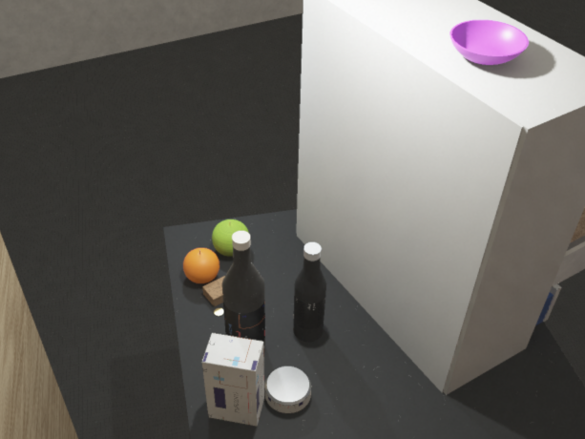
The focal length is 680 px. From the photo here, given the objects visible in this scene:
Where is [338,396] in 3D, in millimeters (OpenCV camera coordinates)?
(85, 327, 1259)

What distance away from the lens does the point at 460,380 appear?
126.3 cm

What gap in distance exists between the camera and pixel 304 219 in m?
1.511

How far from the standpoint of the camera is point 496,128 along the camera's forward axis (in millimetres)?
915

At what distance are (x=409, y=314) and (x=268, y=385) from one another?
0.291 m

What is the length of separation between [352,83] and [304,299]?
39.8cm

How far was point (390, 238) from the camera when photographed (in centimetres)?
123.4

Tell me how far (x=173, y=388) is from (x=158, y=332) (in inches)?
10.05

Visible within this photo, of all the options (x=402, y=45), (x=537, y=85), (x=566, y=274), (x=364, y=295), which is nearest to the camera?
(x=537, y=85)

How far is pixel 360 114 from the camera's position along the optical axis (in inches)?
46.45

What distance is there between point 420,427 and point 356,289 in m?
0.317

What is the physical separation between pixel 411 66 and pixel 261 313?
1.664 ft

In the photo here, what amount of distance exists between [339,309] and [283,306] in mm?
115

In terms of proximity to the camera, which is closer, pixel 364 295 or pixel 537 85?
pixel 537 85

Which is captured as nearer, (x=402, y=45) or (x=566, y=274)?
(x=402, y=45)

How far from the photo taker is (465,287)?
1.096 meters

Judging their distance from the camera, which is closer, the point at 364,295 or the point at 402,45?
the point at 402,45

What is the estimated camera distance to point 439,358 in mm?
1236

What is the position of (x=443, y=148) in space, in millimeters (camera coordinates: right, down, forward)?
(222, -105, 1022)

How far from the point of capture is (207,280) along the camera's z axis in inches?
56.43

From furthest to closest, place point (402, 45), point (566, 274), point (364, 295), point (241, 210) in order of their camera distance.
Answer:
1. point (241, 210)
2. point (364, 295)
3. point (566, 274)
4. point (402, 45)

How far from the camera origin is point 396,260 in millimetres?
1244

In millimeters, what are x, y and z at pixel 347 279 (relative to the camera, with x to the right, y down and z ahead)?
(116, 125, 1436)
